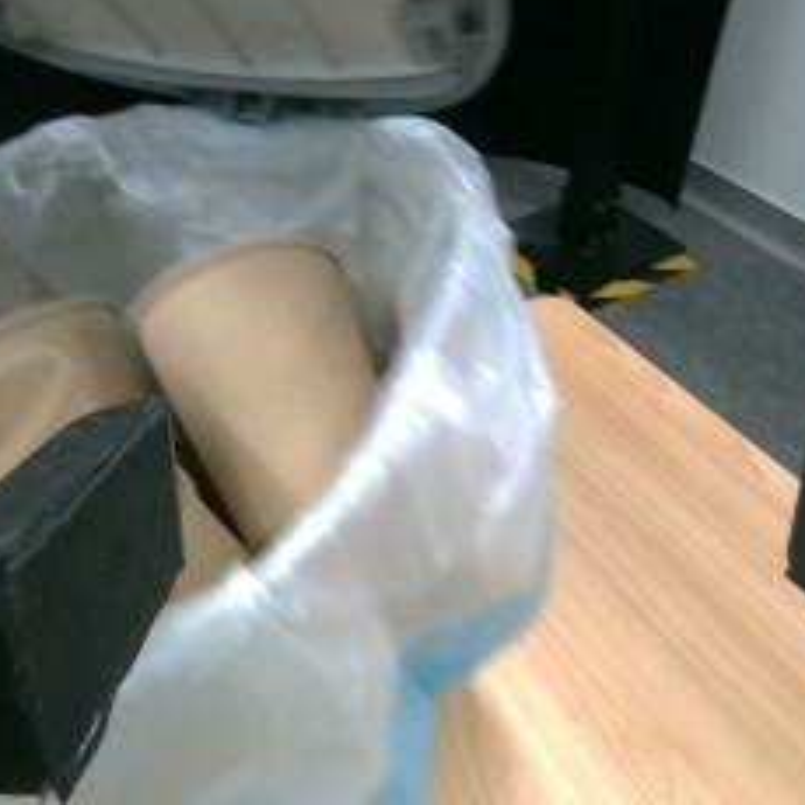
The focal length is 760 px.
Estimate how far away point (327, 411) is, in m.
0.219
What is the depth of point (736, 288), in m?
1.541
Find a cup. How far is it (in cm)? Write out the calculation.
Position in the image: (243, 323)
Opposite edges: (188, 423), (358, 332)
Size in pixels = √((358 - 188)² + (423 - 332)²) = 193 px
Real size ≈ 5.8 cm
Distance from the camera = focal length · real size / size in pixels = 760 · 5.8 / 193 = 22.8 cm
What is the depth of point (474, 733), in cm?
35.1
